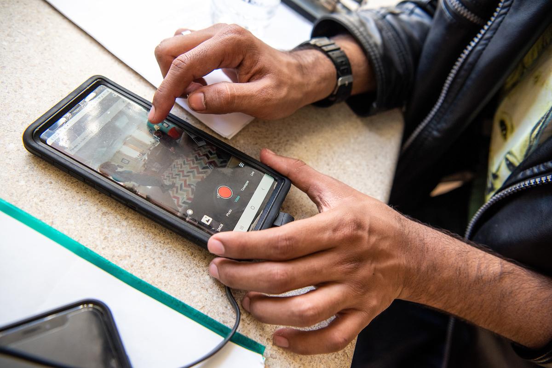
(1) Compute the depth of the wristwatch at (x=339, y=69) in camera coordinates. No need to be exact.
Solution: around 13 inches
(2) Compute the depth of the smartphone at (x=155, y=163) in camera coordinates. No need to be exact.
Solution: around 10 inches
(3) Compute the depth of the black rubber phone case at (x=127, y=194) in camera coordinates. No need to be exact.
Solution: around 9 inches
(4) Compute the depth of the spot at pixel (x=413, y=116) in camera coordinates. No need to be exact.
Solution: around 14 inches
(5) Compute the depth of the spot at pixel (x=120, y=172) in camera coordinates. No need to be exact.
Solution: around 9 inches
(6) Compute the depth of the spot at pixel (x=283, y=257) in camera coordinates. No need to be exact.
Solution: around 9 inches
